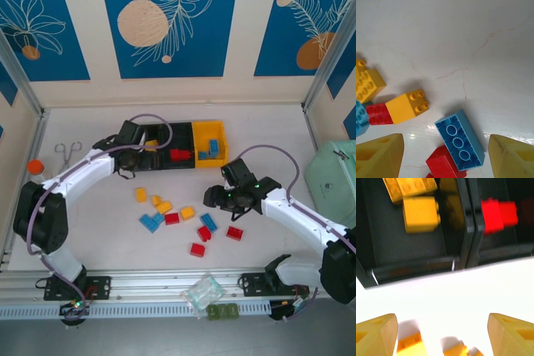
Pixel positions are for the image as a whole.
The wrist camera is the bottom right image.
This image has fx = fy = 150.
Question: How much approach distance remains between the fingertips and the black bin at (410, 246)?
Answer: about 124 millimeters

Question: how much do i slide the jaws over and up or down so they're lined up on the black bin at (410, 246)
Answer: left 43 millimeters, up 10 millimeters

